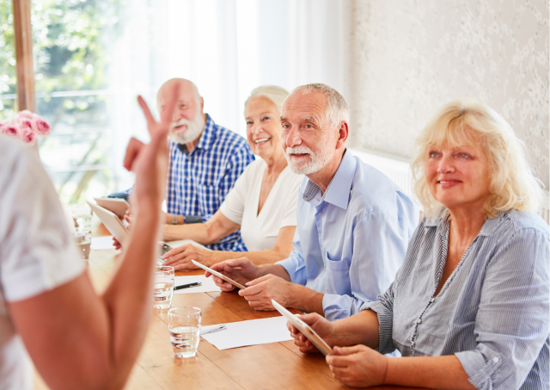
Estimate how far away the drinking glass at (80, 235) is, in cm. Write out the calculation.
Edge pixels: (80, 204), (86, 259)
Real size ≈ 28.2 cm
Size in pixels = sqrt((86 - 80)^2 + (259 - 204)^2) = 55 px
Focal length ≈ 550 px
Depth = focal length * real size / size in pixels = 550 * 28.2 / 55 = 282.0 cm
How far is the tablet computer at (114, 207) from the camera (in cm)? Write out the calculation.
Edge pixels: (94, 198), (123, 217)
Real size ≈ 17.9 cm
Size in pixels = sqrt((123 - 94)^2 + (217 - 198)^2) = 35 px
Depth = focal length * real size / size in pixels = 550 * 17.9 / 35 = 281.3 cm
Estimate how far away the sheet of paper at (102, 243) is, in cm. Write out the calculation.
Edge pixels: (90, 243), (112, 242)
Real size ≈ 10.5 cm
Size in pixels = sqrt((112 - 90)^2 + (243 - 242)^2) = 22 px
Depth = focal length * real size / size in pixels = 550 * 10.5 / 22 = 262.5 cm
